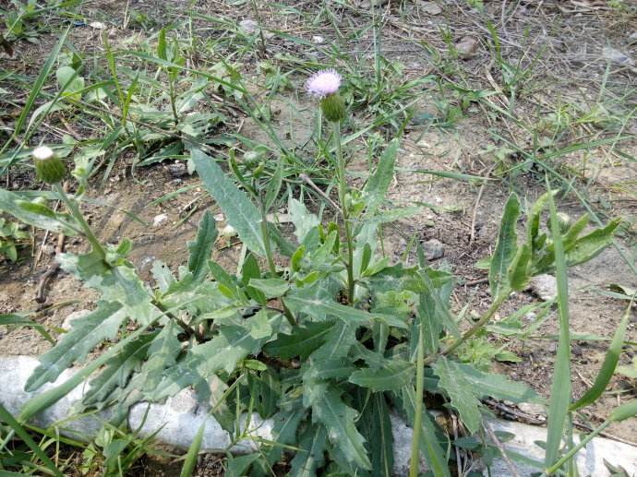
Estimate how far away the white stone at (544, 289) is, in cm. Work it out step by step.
Opposite edges: (528, 287), (556, 287)
Real size ≈ 2.8 cm
Size in the image = 556 − 528 = 28 px
Focal length ≈ 610 px
Depth = focal length × real size ÷ size in the image = 610 × 2.8 ÷ 28 = 61.0 cm
